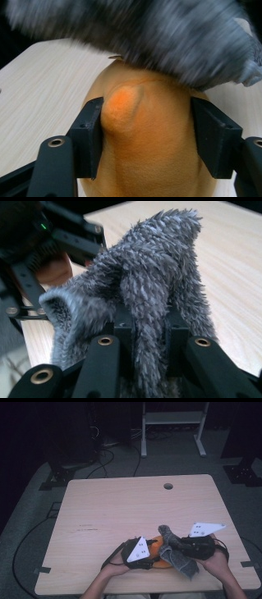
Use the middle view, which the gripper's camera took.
the fuzzy grey cloth at (145, 283) z distance from camera - 8.1cm
the surface at (250, 231) depth estimate - 41.7cm
the surface at (191, 358) distance to camera - 6.5cm
3D distance between the fuzzy grey cloth at (145, 283) and the surface at (191, 358) - 3.6cm
the surface at (171, 267) depth from viewpoint - 8.3cm
the surface at (54, 244) depth - 16.4cm
depth reading for the surface at (103, 222) - 48.8cm
